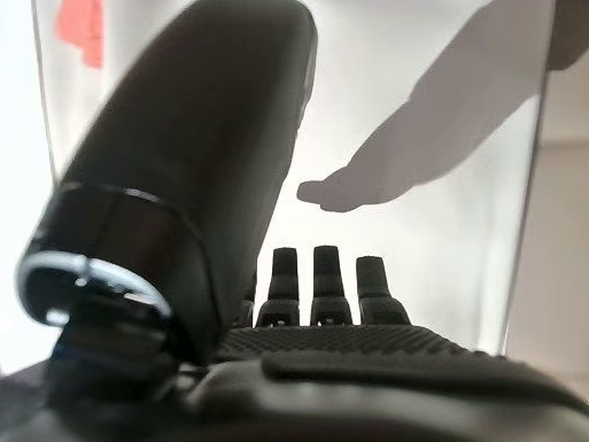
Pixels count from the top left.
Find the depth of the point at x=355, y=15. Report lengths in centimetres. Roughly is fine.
I'd estimate 25 cm.
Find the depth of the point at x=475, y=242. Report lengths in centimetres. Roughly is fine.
I'd estimate 29 cm.
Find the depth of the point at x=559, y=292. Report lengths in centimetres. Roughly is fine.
I'd estimate 38 cm.
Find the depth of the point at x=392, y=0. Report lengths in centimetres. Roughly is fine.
I'd estimate 25 cm.
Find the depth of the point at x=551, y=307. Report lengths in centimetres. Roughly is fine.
I'd estimate 38 cm.
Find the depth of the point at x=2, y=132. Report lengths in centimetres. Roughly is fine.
I'd estimate 43 cm.
